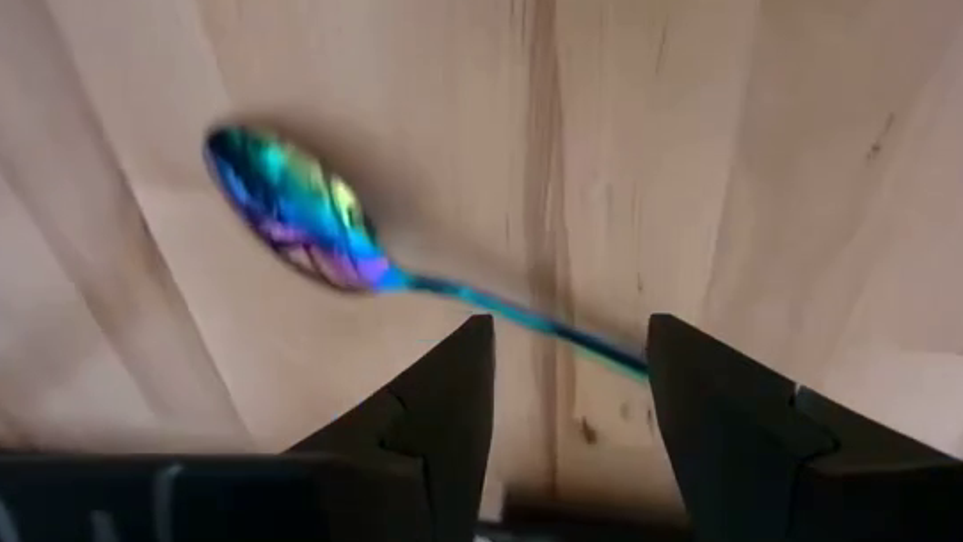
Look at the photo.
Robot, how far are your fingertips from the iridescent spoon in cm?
approximately 9.4 cm
